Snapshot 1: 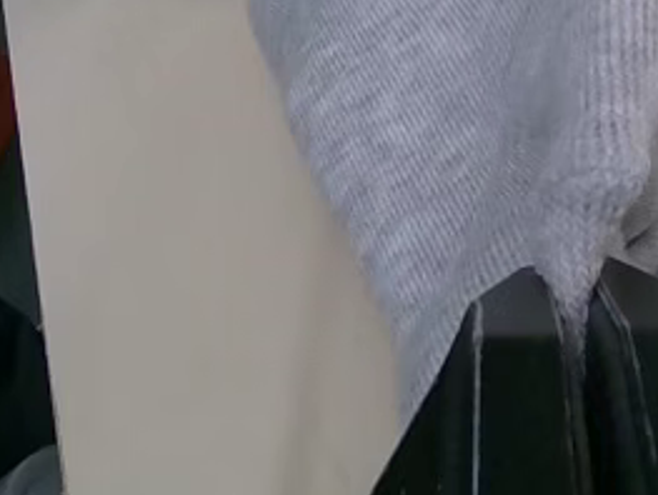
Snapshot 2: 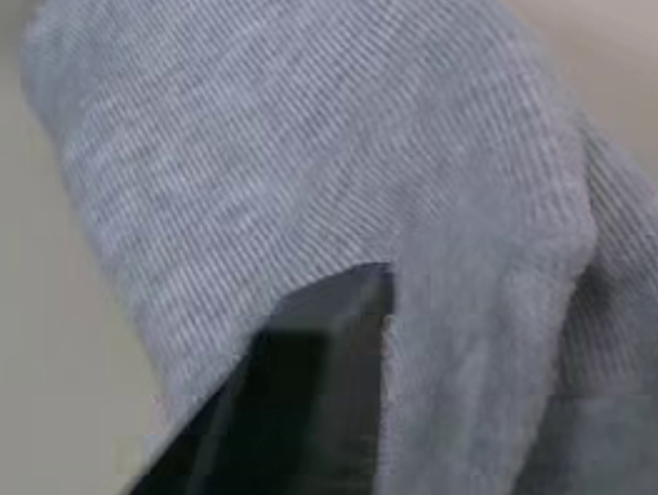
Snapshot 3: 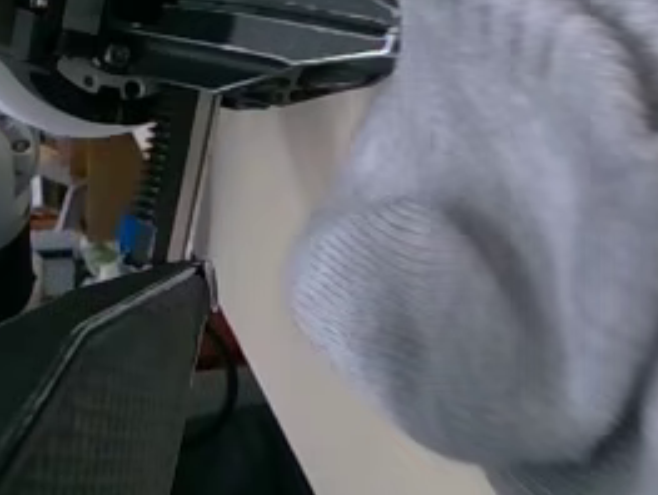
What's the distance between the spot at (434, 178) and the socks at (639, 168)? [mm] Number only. 39
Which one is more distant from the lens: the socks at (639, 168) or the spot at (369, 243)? spot at (369, 243)
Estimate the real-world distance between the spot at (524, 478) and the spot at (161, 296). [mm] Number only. 48
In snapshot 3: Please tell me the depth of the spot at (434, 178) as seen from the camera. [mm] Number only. 119
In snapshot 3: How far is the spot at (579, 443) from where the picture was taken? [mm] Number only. 101
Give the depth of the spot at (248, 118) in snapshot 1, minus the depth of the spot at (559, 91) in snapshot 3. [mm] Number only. 131
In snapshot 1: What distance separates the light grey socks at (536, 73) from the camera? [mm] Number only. 131
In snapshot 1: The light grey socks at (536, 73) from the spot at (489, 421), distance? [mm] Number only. 76
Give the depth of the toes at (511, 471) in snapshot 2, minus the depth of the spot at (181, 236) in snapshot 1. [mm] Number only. -123
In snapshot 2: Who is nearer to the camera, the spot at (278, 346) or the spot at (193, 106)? spot at (278, 346)
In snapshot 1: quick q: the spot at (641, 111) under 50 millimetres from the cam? Nope
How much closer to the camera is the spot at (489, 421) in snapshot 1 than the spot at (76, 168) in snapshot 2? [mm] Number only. 115
